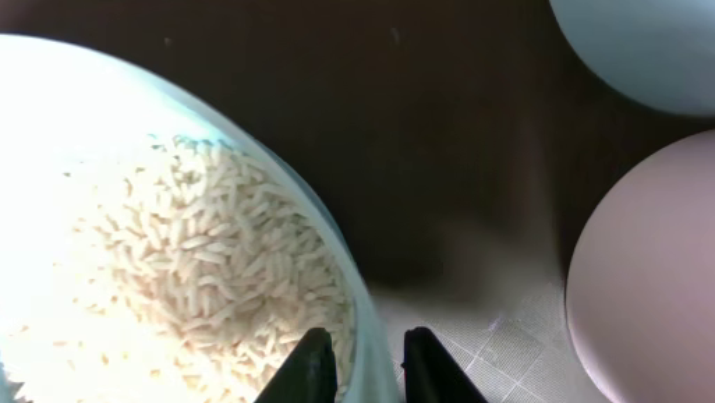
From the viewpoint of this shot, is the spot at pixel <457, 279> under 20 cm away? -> Yep.
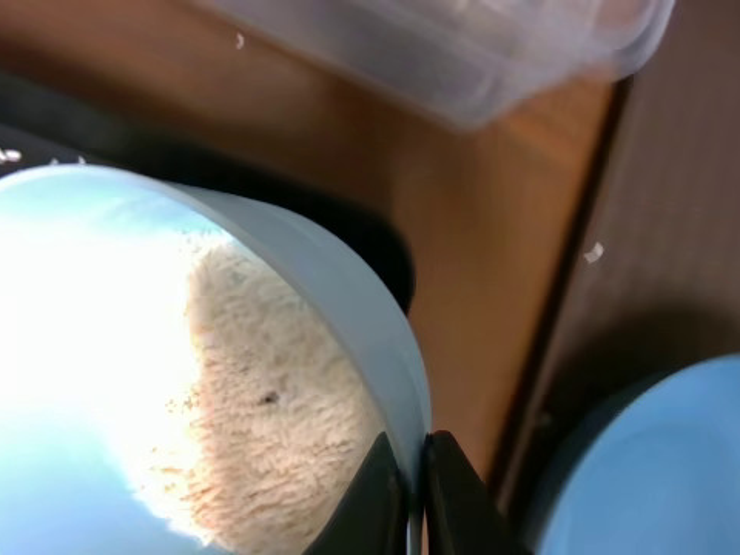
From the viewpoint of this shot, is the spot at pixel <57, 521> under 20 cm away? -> Yep.
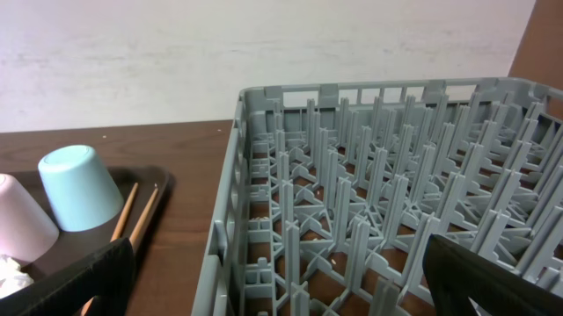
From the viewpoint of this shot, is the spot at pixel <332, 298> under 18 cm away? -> Nope.
